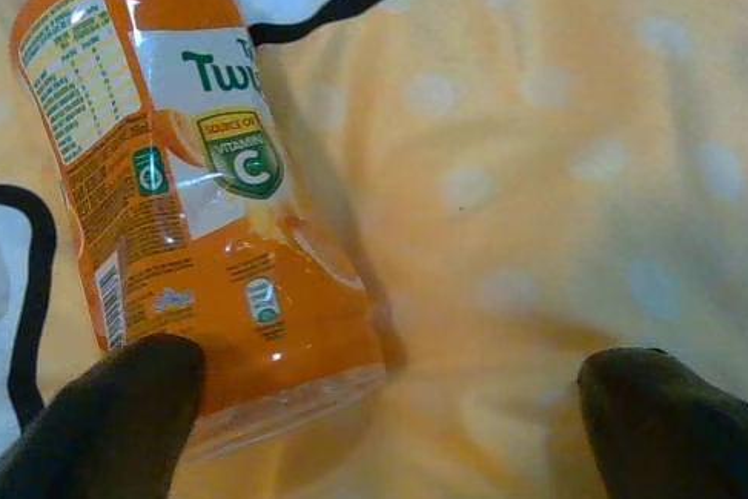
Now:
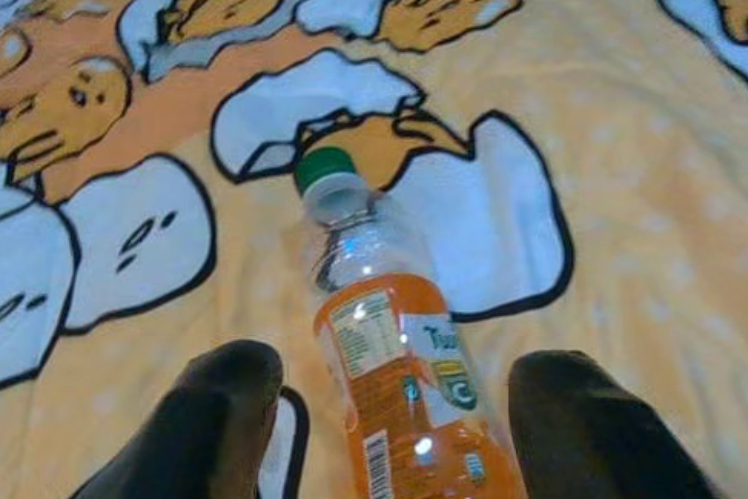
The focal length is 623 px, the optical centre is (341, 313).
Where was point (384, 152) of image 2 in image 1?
out of view
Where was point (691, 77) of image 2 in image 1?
out of view
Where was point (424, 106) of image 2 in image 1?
out of view
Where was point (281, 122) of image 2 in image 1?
out of view
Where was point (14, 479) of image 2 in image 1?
out of view
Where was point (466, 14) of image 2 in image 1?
out of view
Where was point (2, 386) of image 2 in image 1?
out of view
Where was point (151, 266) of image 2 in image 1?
out of view
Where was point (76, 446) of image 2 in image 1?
out of view
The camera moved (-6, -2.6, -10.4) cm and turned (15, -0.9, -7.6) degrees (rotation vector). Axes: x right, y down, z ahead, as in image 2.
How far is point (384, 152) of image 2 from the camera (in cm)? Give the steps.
In image 1: out of view, so can't triangulate
Estimated depth: about 34.8 cm
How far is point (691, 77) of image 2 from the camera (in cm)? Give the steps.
In image 1: out of view, so can't triangulate
Estimated depth: about 34.5 cm
